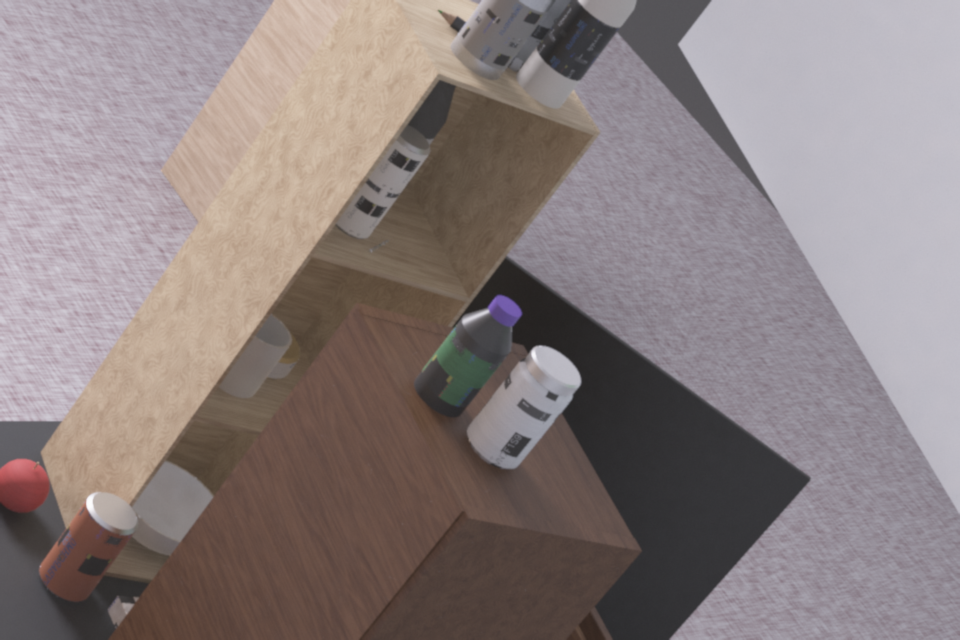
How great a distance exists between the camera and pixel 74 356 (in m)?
4.73

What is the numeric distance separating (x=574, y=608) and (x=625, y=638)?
27.34 inches

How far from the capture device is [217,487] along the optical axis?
3062 millimetres

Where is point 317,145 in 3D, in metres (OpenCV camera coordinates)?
(-0.179, -0.192, 2.647)

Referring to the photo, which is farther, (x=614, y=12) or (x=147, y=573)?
(x=147, y=573)

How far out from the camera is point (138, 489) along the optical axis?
9.099ft

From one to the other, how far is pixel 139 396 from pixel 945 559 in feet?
13.20

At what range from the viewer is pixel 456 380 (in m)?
2.34

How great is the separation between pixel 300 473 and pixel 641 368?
63.5 centimetres

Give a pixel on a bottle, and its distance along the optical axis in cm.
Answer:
(468,358), 232.6 cm

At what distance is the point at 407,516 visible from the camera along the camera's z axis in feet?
7.54

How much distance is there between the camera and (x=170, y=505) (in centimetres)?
300.4

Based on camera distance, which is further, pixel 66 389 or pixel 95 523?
pixel 66 389

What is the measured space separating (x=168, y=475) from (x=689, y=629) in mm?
2538

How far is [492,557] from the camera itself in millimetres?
2293

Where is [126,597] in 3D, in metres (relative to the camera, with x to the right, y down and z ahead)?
(-0.411, 0.323, 2.799)

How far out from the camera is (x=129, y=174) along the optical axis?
17.794ft

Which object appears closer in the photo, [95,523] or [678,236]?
[95,523]
